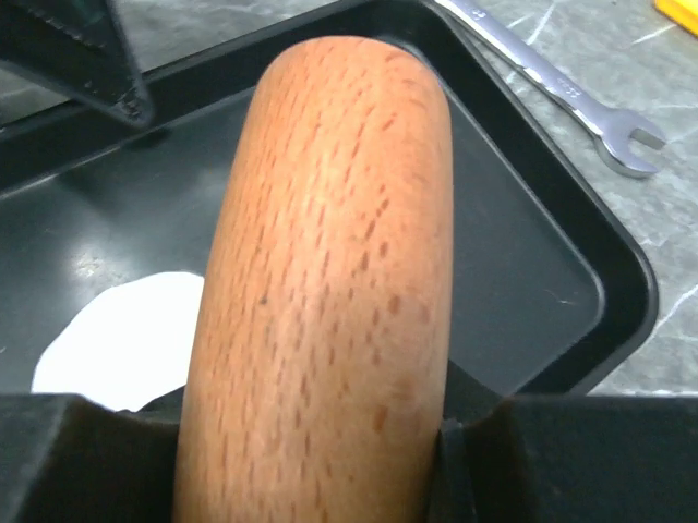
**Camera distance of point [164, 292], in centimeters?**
That's 21.4 cm.

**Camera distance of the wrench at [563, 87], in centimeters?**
That's 29.0 cm.

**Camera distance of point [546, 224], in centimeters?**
That's 26.1 cm.

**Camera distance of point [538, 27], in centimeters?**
That's 31.3 cm.

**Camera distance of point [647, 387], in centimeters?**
That's 23.8 cm.

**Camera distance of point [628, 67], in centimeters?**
That's 31.2 cm.

